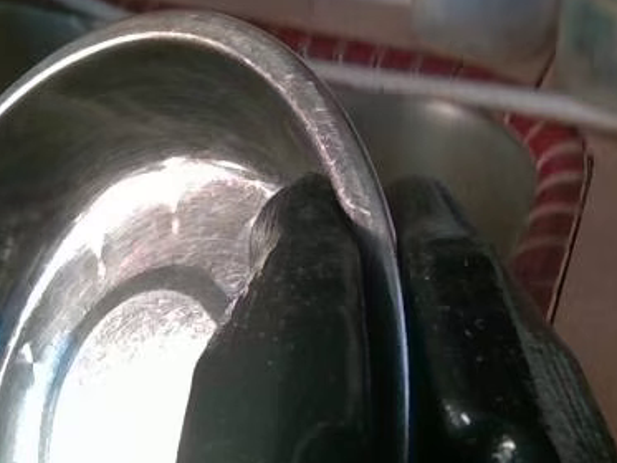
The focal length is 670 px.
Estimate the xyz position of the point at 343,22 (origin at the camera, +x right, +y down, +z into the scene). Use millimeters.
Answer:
(19, -110, 342)

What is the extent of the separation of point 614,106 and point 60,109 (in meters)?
0.188

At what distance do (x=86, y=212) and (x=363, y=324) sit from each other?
0.422ft

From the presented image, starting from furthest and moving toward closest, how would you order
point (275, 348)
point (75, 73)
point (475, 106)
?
point (475, 106), point (75, 73), point (275, 348)

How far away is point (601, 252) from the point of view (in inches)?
7.54

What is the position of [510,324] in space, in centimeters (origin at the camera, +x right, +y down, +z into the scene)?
(2.0, 0.9, 6.5)

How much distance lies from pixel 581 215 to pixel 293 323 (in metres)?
0.169

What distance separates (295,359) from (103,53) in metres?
0.105

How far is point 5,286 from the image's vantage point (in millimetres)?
180

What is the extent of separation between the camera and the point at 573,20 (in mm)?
236

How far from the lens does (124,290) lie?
0.166 metres

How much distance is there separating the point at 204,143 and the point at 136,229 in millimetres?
31

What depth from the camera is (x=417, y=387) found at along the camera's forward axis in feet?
0.221

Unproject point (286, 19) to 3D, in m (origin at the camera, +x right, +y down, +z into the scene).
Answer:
(-0.011, -0.113, 0.346)

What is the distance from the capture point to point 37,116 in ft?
0.525

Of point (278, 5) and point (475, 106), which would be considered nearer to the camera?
point (475, 106)

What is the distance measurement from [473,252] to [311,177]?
26mm

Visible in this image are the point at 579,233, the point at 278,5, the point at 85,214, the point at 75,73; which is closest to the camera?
the point at 75,73

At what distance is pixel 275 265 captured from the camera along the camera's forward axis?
2.82 inches

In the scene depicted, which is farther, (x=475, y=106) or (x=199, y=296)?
(x=475, y=106)

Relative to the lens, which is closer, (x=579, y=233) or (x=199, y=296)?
(x=199, y=296)

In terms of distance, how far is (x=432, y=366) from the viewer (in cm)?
6.4

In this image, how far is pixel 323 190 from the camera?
8.6 centimetres
